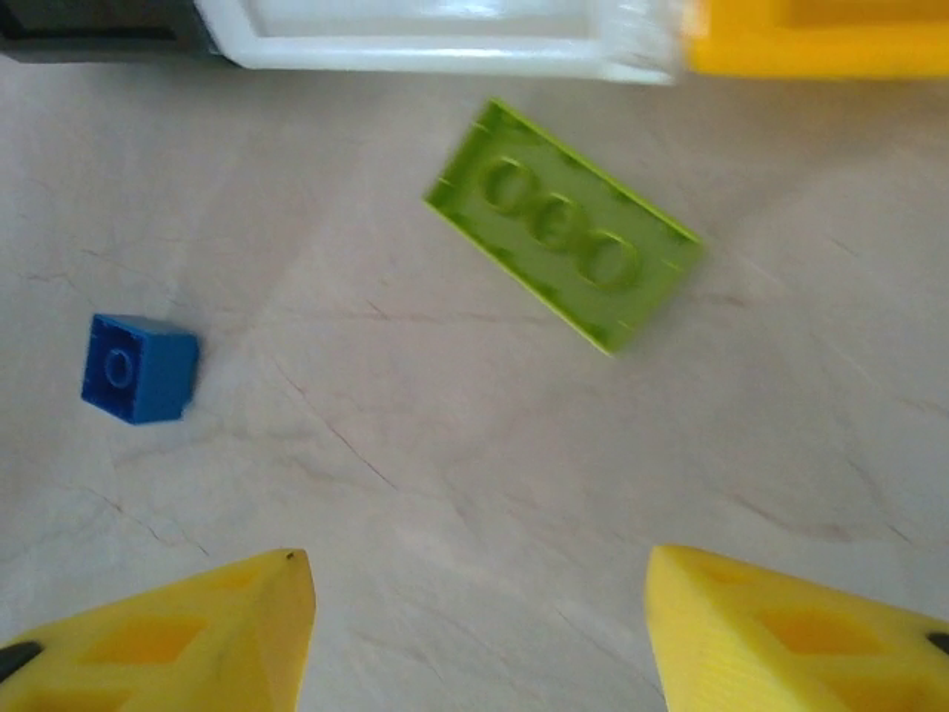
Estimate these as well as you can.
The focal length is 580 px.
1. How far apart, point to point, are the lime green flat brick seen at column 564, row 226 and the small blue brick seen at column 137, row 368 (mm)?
It's about 150 mm.
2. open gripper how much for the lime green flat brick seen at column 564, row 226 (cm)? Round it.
Probably around 3 cm.
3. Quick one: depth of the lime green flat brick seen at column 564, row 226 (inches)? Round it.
Somewhere near 5 in.
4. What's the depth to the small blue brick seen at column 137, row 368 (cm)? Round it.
Approximately 20 cm.
